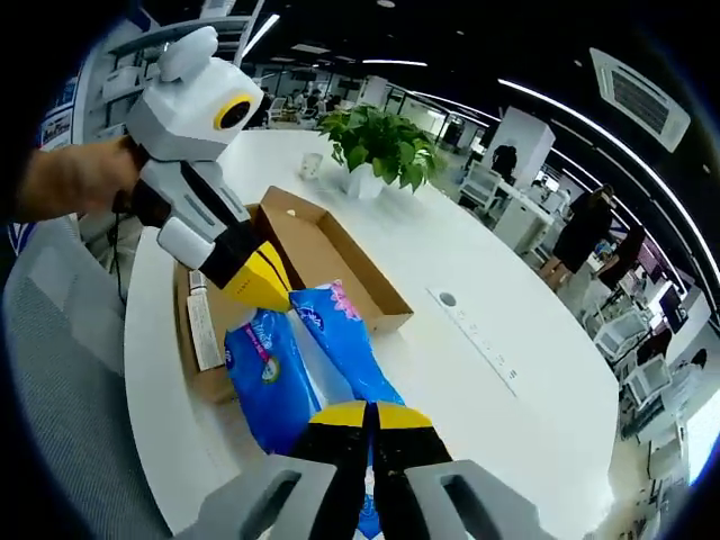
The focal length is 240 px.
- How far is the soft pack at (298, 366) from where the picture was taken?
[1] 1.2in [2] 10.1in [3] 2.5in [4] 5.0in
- 4
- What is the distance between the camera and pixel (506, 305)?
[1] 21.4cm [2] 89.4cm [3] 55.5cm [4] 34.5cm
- 3
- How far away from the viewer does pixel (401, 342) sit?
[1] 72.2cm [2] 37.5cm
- 2
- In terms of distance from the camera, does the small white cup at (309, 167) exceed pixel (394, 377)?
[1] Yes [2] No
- 1
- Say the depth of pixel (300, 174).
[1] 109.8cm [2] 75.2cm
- 2
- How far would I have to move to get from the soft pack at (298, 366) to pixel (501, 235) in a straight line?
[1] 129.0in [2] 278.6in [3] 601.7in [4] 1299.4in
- 1
